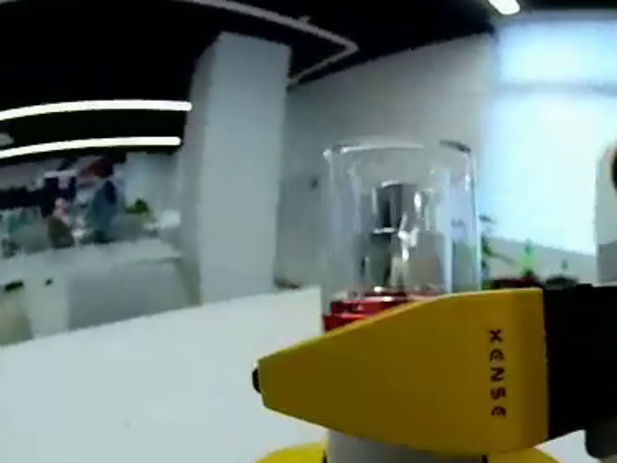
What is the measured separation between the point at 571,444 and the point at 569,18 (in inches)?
98.64

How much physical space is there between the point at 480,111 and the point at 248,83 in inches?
71.84

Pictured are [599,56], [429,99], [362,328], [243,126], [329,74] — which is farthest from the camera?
[329,74]

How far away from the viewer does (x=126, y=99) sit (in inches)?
158.42

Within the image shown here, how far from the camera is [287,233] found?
3721 millimetres

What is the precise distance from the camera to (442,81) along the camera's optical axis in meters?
2.357

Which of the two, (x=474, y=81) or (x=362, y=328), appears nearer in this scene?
(x=362, y=328)

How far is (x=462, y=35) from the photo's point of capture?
2.195 m

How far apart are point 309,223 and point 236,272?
0.912 meters

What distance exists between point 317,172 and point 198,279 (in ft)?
4.891

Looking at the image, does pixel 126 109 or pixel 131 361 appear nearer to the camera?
pixel 131 361

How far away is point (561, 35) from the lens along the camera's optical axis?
161.4 cm

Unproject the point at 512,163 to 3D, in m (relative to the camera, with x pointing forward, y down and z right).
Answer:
(1.961, -0.486, 1.268)

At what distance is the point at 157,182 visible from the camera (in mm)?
4804

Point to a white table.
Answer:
(78, 416)

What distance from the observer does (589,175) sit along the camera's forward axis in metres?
1.561

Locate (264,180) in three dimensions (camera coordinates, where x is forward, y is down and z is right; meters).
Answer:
(2.983, -0.440, -0.382)

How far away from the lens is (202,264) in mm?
2723
